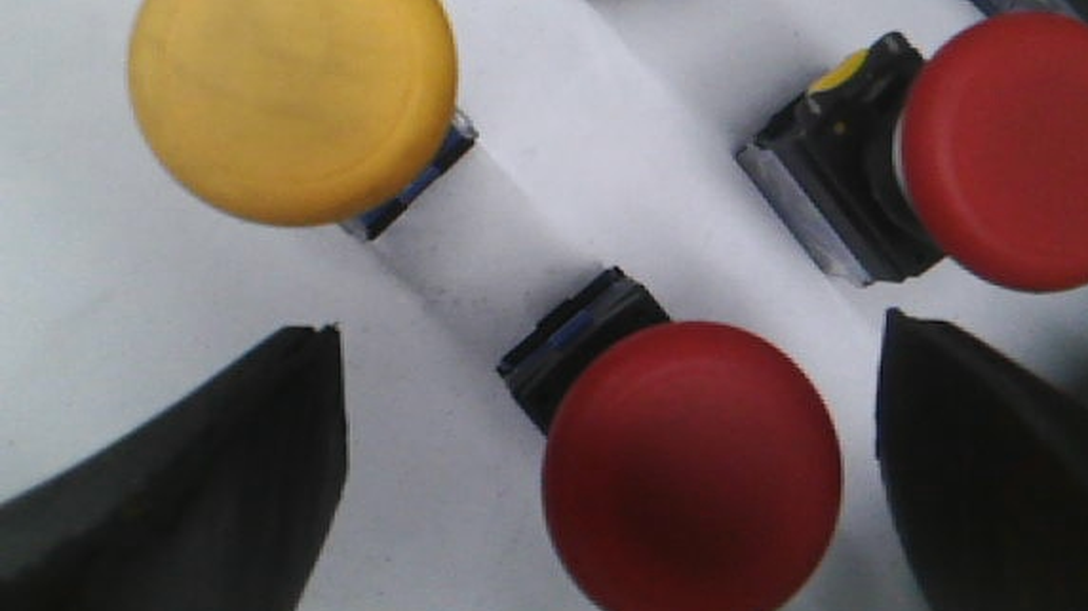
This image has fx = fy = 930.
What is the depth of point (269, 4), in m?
0.111
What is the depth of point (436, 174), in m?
0.164
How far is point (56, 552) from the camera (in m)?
0.063
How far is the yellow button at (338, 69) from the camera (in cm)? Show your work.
Real size ≈ 3.7 cm
Opposite edges: (130, 69), (455, 69)
Size in pixels = 455 − 130 = 325 px
Depth = focal length × real size / size in pixels = 930 × 3.7 / 325 = 10.6 cm
